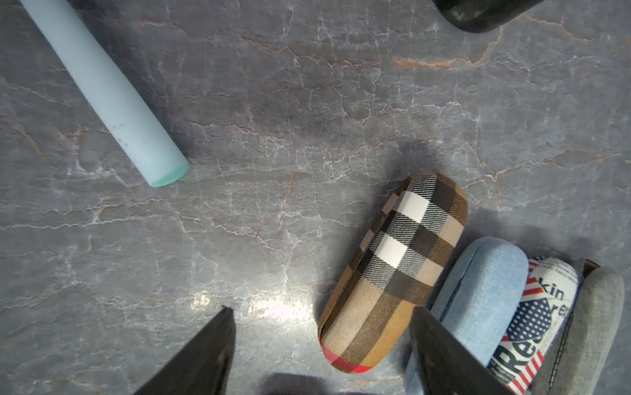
Input: If the jaws kept going straight ahead, would they pass within 30 millimetres of the plaid case located at (399, 259)?
a. No
b. Yes
Output: a.
Input: Please estimate the fingertips' distance from the teal tube located at (119, 106).
a. 148 millimetres
b. 71 millimetres
Output: a.
